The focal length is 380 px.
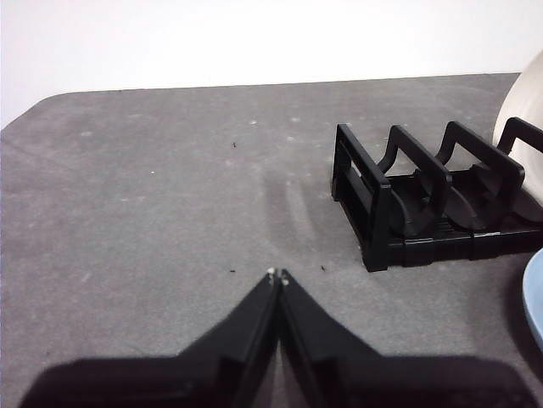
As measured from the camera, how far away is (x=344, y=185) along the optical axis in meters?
0.37

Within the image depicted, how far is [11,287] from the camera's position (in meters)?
0.29

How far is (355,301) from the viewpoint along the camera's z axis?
279 millimetres

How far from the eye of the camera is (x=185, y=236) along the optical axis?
34.5cm

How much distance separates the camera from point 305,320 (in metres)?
0.09

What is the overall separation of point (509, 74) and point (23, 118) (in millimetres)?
906

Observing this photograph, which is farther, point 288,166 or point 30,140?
point 30,140

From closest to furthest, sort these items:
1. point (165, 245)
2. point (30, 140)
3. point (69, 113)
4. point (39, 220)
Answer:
point (165, 245), point (39, 220), point (30, 140), point (69, 113)

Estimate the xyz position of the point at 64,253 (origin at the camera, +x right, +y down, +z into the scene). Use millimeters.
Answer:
(-180, 41, 327)

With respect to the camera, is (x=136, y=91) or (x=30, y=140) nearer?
(x=30, y=140)

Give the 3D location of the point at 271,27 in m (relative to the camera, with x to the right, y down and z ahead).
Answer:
(-0.013, -0.328, 0.719)

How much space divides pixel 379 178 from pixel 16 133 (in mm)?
540

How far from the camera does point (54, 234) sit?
0.35m

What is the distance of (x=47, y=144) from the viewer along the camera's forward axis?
521mm

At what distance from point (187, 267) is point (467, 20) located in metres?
0.74

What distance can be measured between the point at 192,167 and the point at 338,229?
20.2 cm

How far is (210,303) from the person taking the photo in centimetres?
27.8

